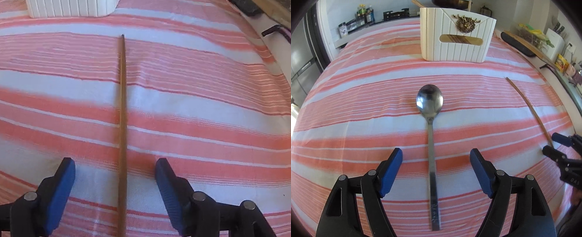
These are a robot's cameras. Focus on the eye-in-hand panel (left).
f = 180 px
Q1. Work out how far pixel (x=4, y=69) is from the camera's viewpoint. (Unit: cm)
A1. 15.8 cm

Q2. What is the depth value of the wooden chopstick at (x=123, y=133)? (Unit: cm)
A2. 13.8 cm

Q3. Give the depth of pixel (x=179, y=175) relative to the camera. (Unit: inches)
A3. 4.9 in

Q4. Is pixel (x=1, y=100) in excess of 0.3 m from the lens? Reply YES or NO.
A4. NO

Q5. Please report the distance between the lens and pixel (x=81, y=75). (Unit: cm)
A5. 16.6 cm

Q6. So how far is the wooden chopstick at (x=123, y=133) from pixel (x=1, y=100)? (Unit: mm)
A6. 127 mm

